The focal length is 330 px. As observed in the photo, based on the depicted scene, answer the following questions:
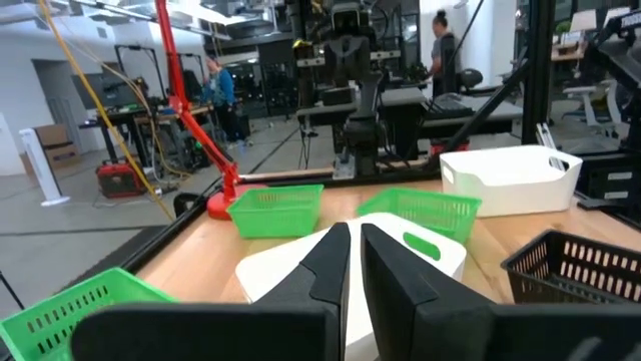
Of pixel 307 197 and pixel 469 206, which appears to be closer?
pixel 469 206

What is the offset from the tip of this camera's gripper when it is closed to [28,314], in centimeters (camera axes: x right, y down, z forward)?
(-30.9, 11.3, 21.7)

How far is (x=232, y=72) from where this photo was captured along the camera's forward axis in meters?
4.360

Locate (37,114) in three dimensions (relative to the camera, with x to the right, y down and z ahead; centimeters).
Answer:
(-391.6, -94.7, 440.2)

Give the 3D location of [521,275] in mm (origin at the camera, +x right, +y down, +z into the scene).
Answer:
(189, 87, 306)

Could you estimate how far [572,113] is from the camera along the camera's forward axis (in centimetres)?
395.9

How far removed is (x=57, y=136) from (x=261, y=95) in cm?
275.4

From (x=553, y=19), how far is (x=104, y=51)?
4.969m

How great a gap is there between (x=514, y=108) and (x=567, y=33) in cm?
507.0

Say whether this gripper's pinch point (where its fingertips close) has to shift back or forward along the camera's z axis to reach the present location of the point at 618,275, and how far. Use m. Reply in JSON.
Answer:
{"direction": "forward", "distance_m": 0.217}

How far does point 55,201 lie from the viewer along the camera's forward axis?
368.3 centimetres

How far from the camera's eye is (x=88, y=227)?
298.0cm

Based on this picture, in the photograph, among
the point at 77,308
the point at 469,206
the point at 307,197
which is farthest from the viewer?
the point at 307,197

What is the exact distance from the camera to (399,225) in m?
0.377

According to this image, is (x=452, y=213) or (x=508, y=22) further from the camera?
(x=508, y=22)

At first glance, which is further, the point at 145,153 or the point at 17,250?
the point at 145,153

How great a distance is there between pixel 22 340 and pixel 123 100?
3963 mm

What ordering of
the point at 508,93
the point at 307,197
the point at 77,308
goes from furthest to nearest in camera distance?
the point at 508,93, the point at 307,197, the point at 77,308

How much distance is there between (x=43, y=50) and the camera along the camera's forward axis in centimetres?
445.0

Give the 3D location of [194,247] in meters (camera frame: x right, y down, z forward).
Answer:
(-0.221, 0.109, 0.558)

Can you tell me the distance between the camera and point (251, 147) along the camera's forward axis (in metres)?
3.999

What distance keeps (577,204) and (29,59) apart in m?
6.007

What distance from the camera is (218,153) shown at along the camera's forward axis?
2.280 ft

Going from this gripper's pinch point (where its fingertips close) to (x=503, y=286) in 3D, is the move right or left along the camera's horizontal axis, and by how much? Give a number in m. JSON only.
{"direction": "right", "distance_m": 0.198}

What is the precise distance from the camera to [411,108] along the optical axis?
1.085m

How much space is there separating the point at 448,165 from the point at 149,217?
3147 millimetres

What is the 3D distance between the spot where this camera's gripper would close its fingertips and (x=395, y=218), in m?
0.293
